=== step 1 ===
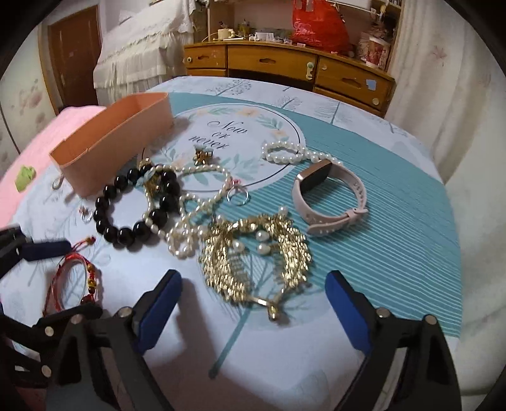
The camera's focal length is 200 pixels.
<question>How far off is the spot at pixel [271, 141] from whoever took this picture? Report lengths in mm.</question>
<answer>Approx. 207 mm</answer>
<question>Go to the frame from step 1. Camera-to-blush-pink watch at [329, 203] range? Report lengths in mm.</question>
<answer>Approx. 158 mm</answer>
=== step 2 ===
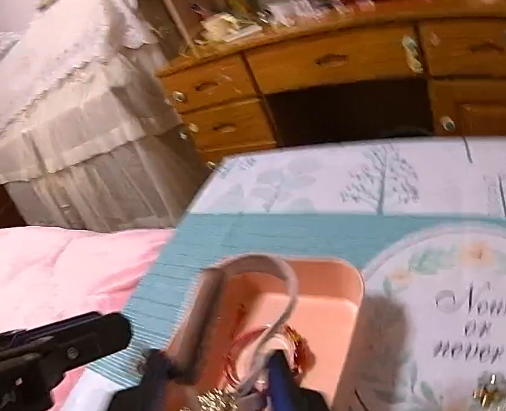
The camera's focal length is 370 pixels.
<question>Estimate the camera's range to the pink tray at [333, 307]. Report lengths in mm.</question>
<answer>Approx. 271 mm</answer>
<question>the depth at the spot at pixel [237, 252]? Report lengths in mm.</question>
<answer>Approx. 369 mm</answer>
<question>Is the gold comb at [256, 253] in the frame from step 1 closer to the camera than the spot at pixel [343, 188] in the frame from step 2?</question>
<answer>Yes</answer>
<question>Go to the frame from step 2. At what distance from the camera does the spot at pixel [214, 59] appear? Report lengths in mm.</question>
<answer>Approx. 1038 mm</answer>
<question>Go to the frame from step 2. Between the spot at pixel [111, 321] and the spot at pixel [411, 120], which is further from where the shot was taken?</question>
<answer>The spot at pixel [411, 120]</answer>
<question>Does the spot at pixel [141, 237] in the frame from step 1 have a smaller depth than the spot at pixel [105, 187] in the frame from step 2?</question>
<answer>Yes</answer>
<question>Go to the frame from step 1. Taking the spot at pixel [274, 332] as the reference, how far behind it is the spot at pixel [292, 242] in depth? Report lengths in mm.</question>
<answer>Approx. 31 mm</answer>
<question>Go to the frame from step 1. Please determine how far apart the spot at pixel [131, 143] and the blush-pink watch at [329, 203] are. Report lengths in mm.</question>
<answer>Approx. 222 mm</answer>
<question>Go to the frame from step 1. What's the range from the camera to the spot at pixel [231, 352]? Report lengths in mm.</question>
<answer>Approx. 92 mm</answer>
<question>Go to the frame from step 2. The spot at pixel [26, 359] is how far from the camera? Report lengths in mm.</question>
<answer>Approx. 93 mm</answer>
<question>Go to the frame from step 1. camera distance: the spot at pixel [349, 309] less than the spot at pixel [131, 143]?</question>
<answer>Yes</answer>
